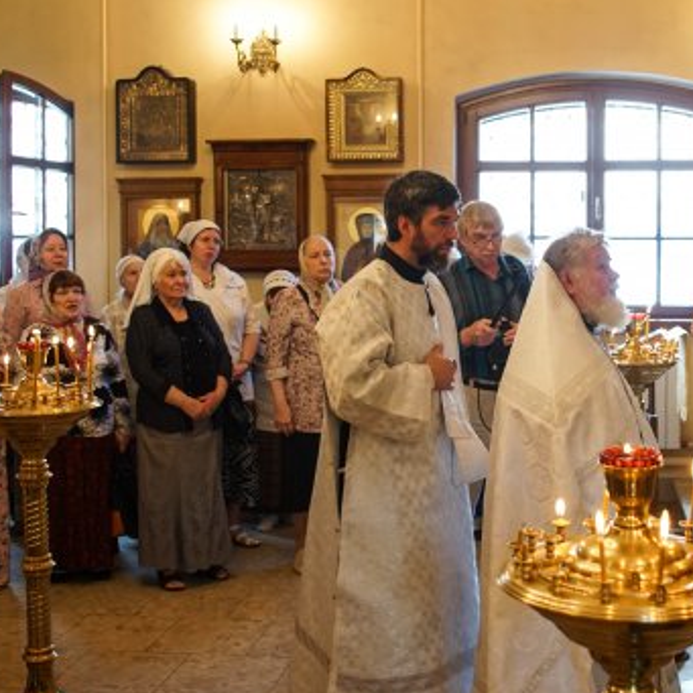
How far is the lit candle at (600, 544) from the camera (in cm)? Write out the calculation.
Endpoints: (599, 508), (605, 591)
Actual span ≈ 11.9 cm
Span in pixels = √((605 − 599)² + (591 − 508)²) = 83 px
Focal length ≈ 1190 px
Distance from the camera = focal length × actual span ÷ span in pixels = 1190 × 11.9 ÷ 83 = 170.6 cm
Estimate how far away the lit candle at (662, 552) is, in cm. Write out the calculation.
Endpoints: (665, 510), (662, 589)
Actual span ≈ 11.4 cm
Span in pixels = √((665 − 662)² + (589 − 510)²) = 79 px
Distance from the camera = focal length × actual span ÷ span in pixels = 1190 × 11.4 ÷ 79 = 171.7 cm
